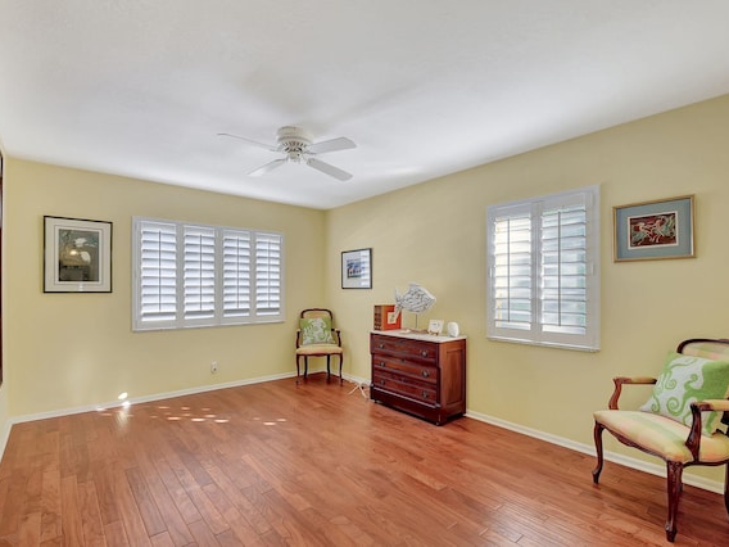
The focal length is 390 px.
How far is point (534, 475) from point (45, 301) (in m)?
4.76

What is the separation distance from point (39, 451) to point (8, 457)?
0.19 meters

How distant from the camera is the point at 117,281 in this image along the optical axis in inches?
168

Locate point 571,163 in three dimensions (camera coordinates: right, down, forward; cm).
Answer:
(176, -93, 332)

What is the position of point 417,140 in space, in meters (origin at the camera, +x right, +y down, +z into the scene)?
(0.45, -1.13, 3.30)

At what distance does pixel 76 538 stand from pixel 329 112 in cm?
299

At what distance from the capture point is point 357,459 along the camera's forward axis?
3042 millimetres

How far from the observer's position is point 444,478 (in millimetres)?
2760

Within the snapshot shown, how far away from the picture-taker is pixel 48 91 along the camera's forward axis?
8.02ft

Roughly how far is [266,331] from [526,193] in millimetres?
3793

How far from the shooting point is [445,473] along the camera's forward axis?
2835 mm

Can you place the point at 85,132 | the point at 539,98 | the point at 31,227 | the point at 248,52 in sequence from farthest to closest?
the point at 31,227 → the point at 85,132 → the point at 539,98 → the point at 248,52

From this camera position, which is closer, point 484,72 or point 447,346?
point 484,72

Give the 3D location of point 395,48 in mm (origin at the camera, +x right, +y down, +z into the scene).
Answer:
(165, -1189, 2041)

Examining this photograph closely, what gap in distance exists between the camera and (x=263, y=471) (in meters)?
2.82

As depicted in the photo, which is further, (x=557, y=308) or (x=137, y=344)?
(x=137, y=344)

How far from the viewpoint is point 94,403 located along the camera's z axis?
4.11 metres

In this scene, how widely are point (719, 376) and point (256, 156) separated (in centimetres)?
379

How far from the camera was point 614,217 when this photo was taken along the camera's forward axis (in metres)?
3.07

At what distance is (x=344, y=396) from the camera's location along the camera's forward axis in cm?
474

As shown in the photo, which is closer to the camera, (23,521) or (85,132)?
(23,521)

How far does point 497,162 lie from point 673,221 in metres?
1.56

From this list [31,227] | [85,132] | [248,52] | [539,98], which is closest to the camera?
[248,52]
